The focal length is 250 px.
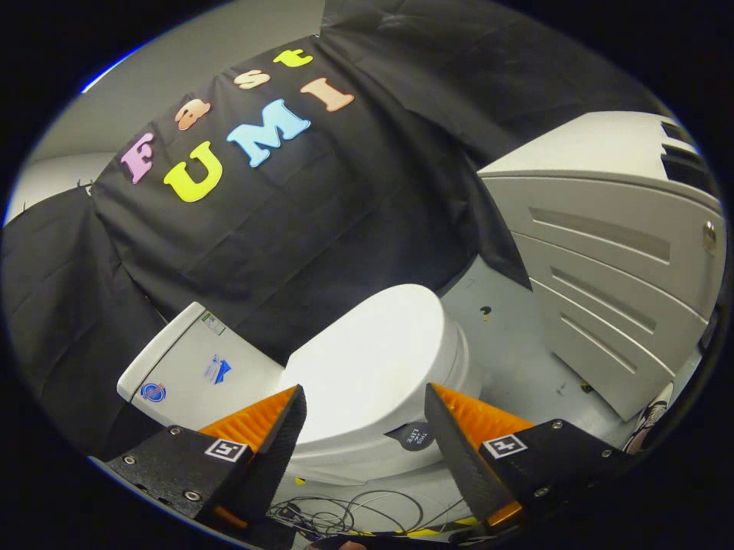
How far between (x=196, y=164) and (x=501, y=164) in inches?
52.41

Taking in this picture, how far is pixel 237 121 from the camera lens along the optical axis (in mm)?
923

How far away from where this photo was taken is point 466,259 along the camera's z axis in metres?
1.16

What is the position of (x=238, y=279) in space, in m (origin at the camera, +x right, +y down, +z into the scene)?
(-0.582, 0.021, 1.037)

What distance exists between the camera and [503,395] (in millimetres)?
488

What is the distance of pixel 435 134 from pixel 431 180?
0.26 metres

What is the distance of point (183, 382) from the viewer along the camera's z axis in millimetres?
319

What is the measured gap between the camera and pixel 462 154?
2.939 ft

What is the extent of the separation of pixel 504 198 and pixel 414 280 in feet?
2.82

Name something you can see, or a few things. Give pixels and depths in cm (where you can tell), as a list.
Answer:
- black cloth wall [300,229]: 103.8 cm
- toilet bowl [362,459]
- pale grey floor [523,358]: 53.6 cm
- toilet lid [373,358]
- white tank [193,367]: 36.4 cm

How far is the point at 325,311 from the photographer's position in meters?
1.11

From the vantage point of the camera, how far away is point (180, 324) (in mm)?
408

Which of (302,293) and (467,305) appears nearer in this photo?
(467,305)

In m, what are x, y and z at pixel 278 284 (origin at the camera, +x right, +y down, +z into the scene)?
(-0.392, 0.046, 1.064)

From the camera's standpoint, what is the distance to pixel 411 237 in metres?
1.10

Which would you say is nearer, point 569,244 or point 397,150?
point 569,244

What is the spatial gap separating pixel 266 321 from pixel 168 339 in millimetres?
744

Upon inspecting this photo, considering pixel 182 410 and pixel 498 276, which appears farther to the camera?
pixel 498 276
